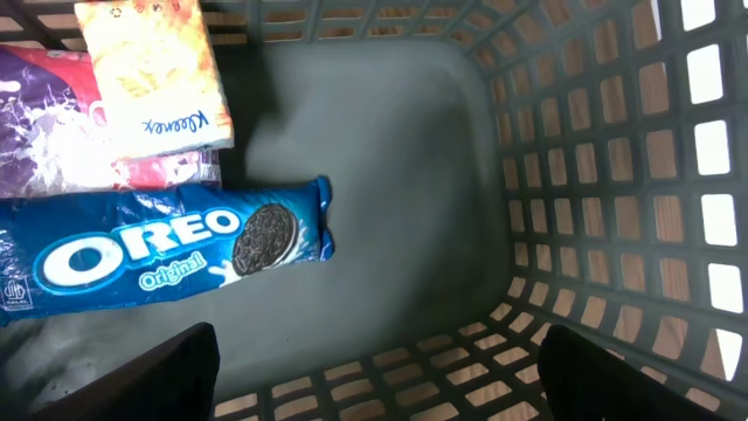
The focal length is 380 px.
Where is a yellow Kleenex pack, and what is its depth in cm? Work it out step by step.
Position in the image: (153, 75)
Endpoints: (99, 90), (213, 58)
Apparent size = √((213 − 99)² + (90 − 58)²) = 118 px
True size ≈ 5.2 cm
Depth = focal length × true size / apparent size = 380 × 5.2 / 118 = 16.7 cm
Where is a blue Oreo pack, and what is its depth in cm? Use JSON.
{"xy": [165, 247], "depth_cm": 19.2}
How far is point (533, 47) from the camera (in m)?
0.266
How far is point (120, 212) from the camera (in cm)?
18.5
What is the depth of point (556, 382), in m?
0.087
